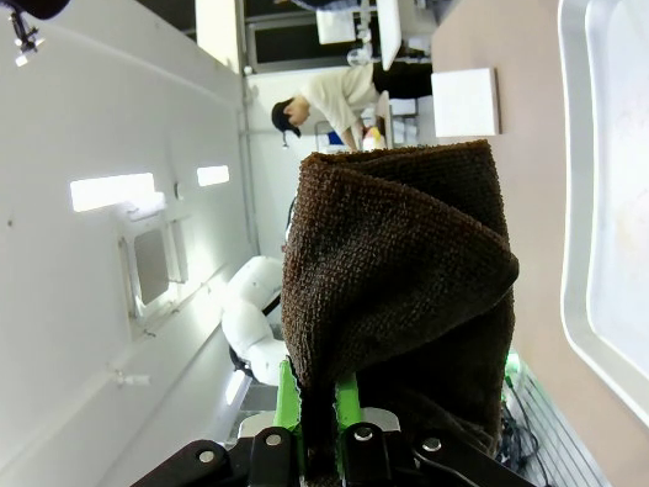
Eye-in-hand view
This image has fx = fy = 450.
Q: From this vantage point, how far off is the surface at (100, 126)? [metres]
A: approx. 2.612 m
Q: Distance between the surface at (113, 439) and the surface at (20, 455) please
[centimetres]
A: approx. 86.6 cm
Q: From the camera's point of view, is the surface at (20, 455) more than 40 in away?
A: yes
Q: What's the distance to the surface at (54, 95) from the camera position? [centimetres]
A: approx. 214.2 cm
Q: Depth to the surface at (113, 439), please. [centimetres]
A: approx. 246.6 cm
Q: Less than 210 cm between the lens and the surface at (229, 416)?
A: no
